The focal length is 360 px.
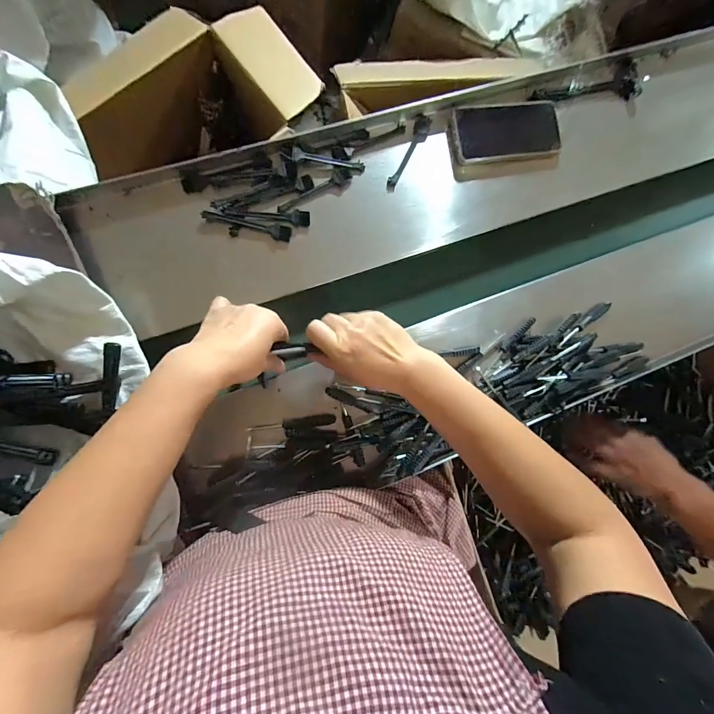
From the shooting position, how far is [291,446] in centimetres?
46.3

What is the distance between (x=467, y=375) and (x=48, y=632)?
0.476 meters

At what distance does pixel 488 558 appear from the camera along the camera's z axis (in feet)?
1.953

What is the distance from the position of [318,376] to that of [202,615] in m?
0.297

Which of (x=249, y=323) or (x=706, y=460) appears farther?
(x=706, y=460)

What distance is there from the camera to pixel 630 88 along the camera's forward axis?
539 millimetres

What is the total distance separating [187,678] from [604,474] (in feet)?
2.072

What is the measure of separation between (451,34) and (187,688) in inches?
48.69

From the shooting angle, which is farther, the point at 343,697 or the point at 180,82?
the point at 180,82

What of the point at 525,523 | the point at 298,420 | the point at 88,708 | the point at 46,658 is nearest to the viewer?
the point at 88,708

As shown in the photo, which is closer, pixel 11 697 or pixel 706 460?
pixel 11 697

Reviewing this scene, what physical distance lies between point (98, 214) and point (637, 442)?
0.816 m

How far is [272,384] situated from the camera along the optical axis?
0.472m

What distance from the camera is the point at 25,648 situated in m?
0.207

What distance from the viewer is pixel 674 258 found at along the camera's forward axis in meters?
0.765

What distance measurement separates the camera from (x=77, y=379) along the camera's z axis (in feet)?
1.303

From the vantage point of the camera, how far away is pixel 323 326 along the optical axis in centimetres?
38.2

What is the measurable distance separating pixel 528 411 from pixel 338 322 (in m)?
0.309

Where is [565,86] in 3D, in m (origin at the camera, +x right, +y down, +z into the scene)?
(0.299, -0.389, 0.518)

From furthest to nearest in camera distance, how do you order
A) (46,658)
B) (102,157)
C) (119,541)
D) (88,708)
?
1. (102,157)
2. (119,541)
3. (46,658)
4. (88,708)

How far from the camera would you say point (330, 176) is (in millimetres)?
478

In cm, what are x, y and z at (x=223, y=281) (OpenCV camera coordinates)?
(-17.7, -10.0, 47.8)

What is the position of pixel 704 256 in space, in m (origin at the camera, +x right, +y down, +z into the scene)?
(0.676, -0.195, 0.702)
